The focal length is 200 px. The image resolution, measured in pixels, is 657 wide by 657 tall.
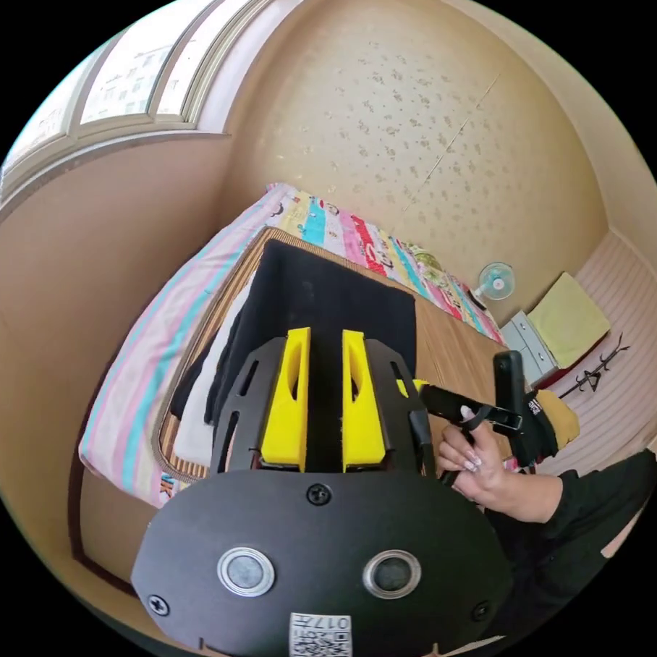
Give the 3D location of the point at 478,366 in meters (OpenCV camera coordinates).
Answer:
(0.890, 0.216, 1.008)

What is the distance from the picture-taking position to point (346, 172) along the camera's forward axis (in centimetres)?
133.6

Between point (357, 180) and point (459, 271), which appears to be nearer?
point (357, 180)

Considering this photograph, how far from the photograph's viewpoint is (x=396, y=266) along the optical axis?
1204mm

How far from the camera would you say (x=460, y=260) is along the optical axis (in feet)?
6.063

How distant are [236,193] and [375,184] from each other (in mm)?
1168

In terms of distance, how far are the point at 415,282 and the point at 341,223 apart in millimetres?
620

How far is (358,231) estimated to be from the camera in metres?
1.312

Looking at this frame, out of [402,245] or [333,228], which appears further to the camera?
[402,245]

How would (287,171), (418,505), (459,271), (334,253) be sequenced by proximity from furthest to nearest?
(459,271), (287,171), (334,253), (418,505)

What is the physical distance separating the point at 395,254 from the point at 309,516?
152.4 cm

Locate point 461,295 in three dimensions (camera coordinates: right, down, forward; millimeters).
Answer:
(1269, -325, 1711)

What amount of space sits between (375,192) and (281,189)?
0.739 metres

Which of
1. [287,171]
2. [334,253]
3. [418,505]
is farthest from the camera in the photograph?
[287,171]

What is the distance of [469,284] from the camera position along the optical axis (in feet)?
6.696

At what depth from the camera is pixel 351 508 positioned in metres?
0.041

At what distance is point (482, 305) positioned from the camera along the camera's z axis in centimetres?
178.0

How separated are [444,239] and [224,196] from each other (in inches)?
81.33

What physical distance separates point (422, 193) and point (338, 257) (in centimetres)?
119.5

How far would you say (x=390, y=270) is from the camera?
110.5 centimetres

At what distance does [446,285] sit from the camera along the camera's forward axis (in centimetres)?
164.3

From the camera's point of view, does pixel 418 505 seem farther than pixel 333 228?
No

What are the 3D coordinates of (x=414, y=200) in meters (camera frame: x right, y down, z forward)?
(0.724, -1.085, 1.446)
